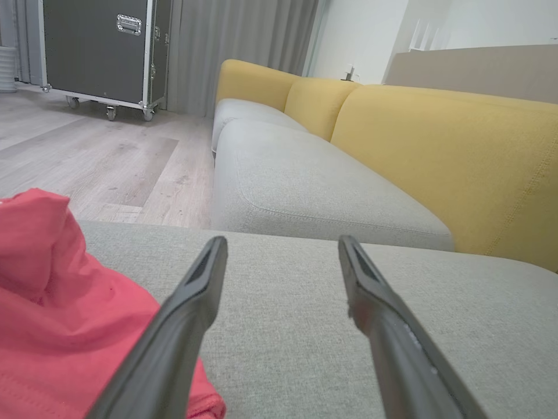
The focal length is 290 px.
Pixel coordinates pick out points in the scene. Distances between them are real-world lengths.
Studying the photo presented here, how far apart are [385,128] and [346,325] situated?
105.6 centimetres

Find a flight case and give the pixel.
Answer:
[94,52]

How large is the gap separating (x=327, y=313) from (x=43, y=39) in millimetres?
2638

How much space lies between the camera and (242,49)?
316.3 centimetres

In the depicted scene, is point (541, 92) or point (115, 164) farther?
point (115, 164)

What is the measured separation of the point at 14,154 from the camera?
127.5 centimetres

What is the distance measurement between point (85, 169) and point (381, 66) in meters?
1.75

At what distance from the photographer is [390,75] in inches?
67.38

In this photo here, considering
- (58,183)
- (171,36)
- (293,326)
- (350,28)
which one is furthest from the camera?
(171,36)

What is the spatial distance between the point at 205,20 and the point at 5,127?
7.258ft

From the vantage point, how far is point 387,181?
3.200 ft

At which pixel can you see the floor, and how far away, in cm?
[24, 146], 138.9 cm

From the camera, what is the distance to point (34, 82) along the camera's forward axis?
2784 mm

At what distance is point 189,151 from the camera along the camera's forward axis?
194.3cm

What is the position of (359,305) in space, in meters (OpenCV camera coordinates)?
(0.025, 0.029, 0.085)

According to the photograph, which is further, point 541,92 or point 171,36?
point 171,36

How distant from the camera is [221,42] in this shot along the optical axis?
309.5 cm

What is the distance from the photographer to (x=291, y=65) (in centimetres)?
332.9

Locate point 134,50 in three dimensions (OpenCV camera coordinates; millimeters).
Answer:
(-1033, -1136, 2053)
